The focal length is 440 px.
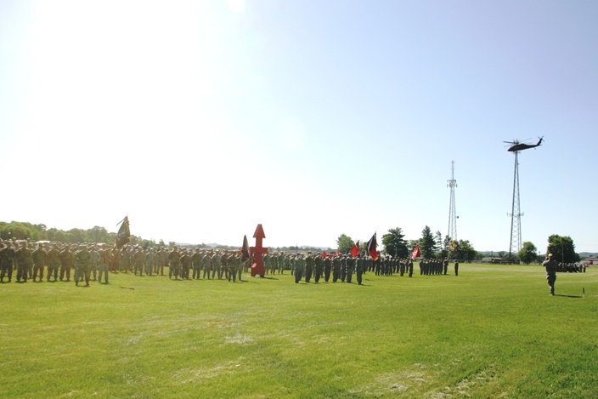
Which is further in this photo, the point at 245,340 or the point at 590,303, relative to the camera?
the point at 590,303

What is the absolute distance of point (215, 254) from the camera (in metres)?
30.2

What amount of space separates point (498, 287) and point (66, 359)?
20.0 meters

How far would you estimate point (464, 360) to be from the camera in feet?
21.9

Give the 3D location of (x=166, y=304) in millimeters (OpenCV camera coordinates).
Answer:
(-4221, 3408, 14227)

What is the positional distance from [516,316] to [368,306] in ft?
15.6

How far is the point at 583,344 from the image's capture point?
6982 millimetres

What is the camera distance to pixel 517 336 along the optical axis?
25.7 feet

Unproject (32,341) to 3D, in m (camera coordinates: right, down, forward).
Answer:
(-5.03, 2.72, 8.60)

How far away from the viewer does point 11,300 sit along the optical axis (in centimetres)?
1412

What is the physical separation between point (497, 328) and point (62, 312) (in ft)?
36.2

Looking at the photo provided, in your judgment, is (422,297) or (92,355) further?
(422,297)

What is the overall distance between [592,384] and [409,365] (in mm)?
2476

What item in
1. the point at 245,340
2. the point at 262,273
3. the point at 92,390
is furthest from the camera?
the point at 262,273

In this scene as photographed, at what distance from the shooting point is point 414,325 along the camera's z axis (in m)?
9.71

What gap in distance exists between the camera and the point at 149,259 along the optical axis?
31748 millimetres

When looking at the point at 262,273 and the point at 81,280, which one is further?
the point at 262,273

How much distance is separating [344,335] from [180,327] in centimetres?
387

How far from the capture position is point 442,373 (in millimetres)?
6160

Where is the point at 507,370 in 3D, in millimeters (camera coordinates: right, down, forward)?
(3023, 2482, 6046)

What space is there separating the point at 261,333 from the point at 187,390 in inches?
140

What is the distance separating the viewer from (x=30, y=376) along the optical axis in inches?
254

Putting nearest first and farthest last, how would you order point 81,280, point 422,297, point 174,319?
point 174,319 → point 422,297 → point 81,280
